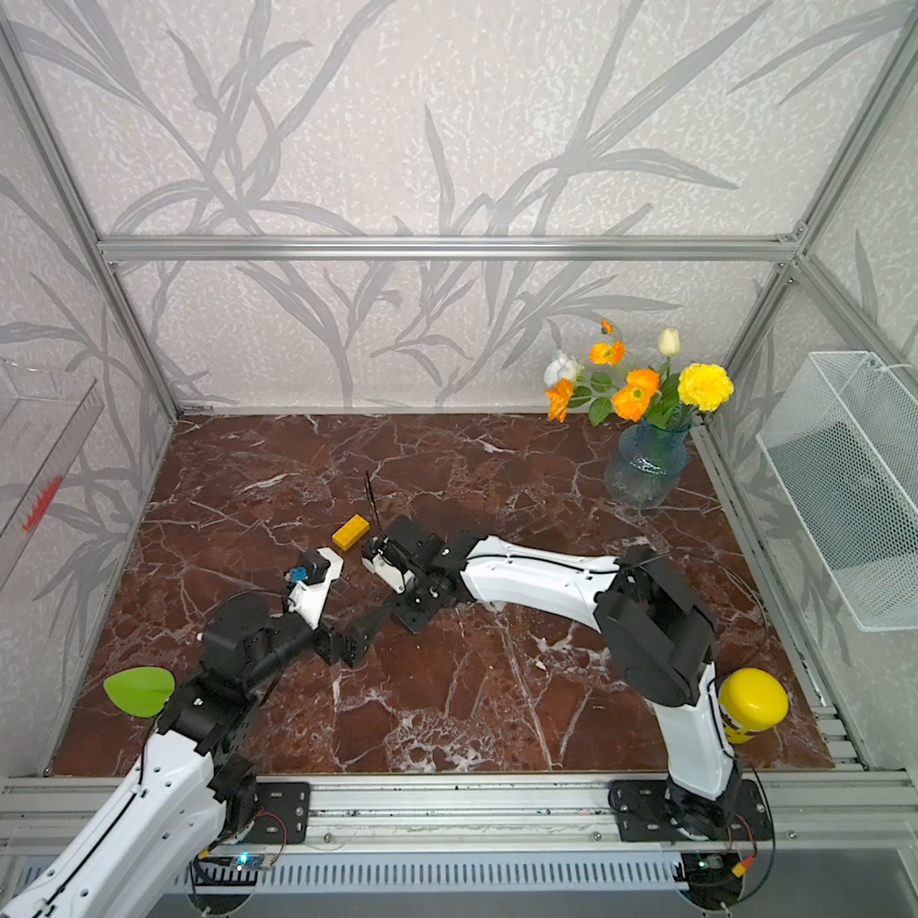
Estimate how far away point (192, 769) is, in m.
0.537
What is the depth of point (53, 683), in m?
0.879
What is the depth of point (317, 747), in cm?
80.8
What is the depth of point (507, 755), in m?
0.799
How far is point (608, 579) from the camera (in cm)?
53.6
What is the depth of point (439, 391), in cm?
124.3
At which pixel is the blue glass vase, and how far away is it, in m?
(649, 463), 0.990 m
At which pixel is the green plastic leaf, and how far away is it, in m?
(126, 688), 0.850 m
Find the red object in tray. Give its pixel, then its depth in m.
(37, 515), 0.674 m
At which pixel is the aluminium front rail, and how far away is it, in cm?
(345, 813), 76.1 cm
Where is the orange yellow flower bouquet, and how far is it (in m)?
(666, 396), 0.884 m
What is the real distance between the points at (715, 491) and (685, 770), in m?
0.627
